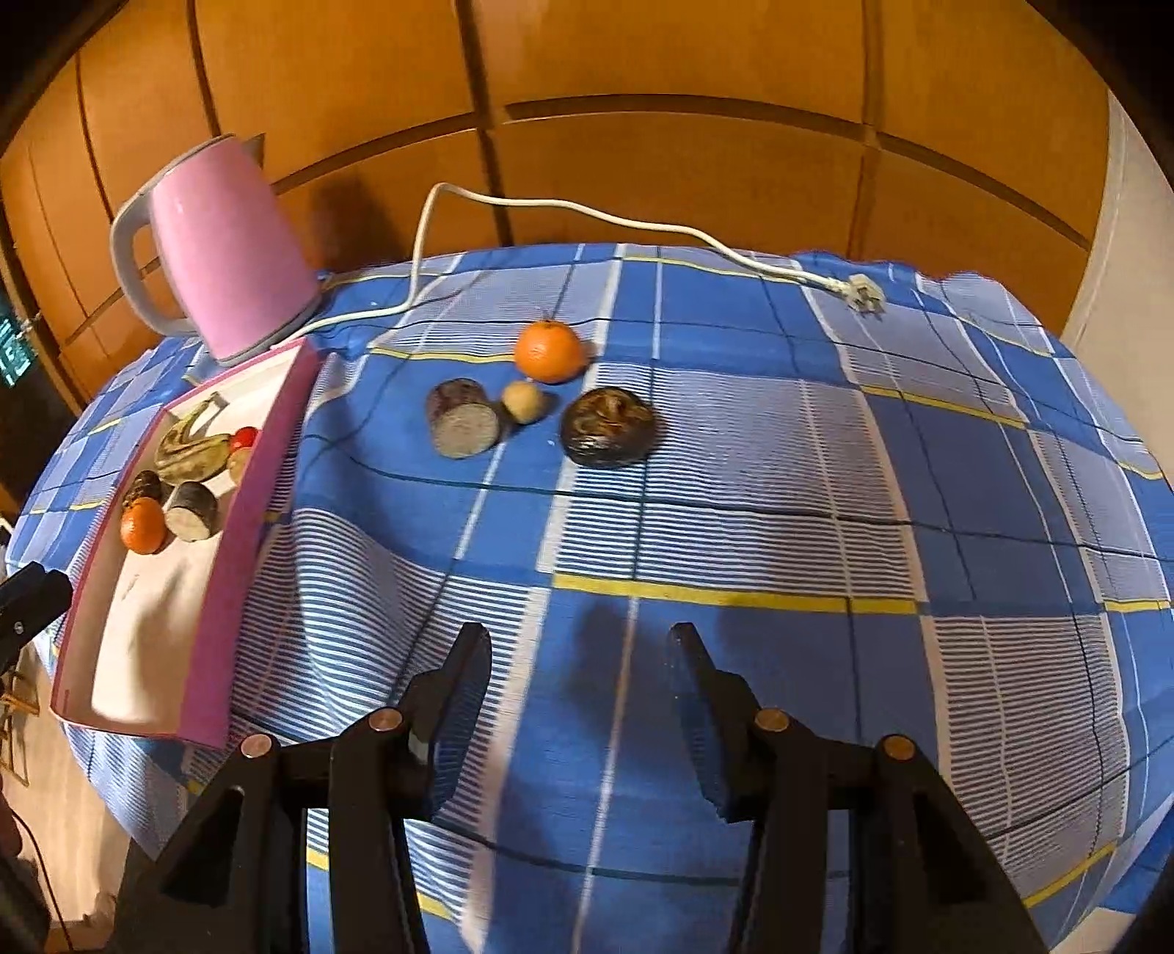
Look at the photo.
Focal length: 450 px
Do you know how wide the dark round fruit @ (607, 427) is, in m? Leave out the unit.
0.050

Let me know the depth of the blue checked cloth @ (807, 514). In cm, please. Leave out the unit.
19.1

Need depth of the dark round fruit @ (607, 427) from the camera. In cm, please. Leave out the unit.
20.6

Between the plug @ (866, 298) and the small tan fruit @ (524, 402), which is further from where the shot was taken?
plug

